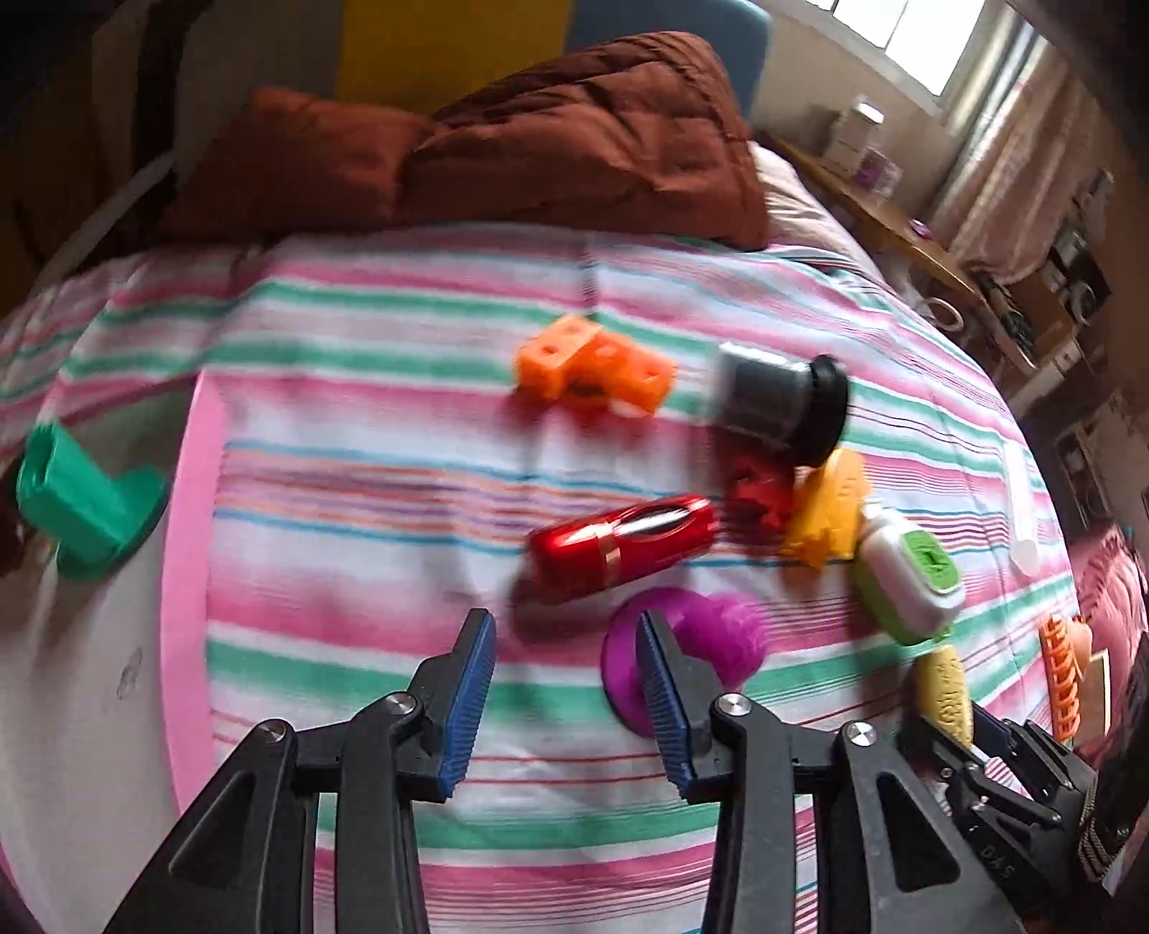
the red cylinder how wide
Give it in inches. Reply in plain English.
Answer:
Close to 0.9 inches.
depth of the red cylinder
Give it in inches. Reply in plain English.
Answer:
Roughly 5.5 inches from the viewpoint.
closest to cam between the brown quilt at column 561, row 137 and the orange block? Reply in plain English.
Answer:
That's the orange block.
